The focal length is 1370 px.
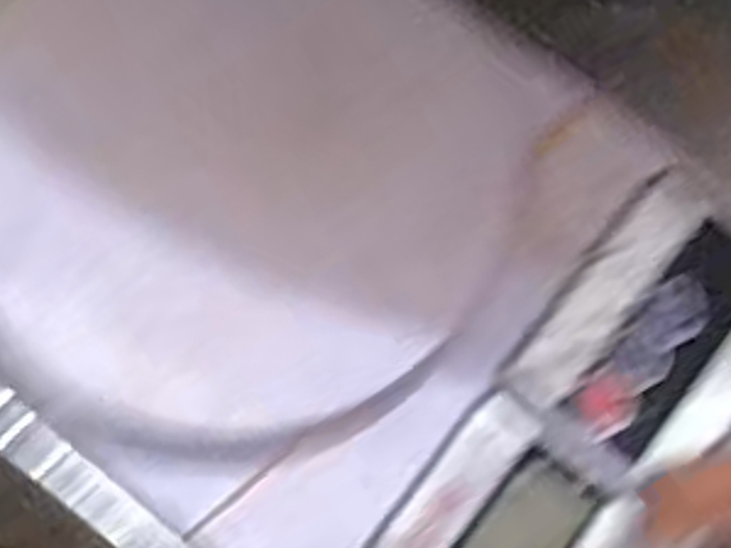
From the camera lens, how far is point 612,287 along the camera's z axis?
34.2cm

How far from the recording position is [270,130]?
0.340 meters

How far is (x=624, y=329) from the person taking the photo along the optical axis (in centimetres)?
34.0

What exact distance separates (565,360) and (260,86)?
0.101 m

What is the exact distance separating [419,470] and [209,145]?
9.4cm

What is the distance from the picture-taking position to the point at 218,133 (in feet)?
1.113

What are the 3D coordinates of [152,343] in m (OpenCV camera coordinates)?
(-0.050, 0.017, 0.325)

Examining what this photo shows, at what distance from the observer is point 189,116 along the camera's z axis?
1.114ft

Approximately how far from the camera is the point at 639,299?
34.2cm

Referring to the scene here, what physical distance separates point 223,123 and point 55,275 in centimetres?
5.5

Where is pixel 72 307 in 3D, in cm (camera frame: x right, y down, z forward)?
(-7.0, 0.8, 32.6)

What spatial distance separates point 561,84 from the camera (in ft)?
1.153

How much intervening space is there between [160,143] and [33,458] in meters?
0.110

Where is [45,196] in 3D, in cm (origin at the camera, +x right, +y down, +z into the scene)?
(-7.7, -1.8, 33.3)

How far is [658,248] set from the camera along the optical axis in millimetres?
346

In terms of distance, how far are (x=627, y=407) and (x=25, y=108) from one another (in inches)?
6.43

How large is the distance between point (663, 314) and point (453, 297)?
0.054m

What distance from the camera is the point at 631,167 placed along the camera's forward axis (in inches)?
13.66
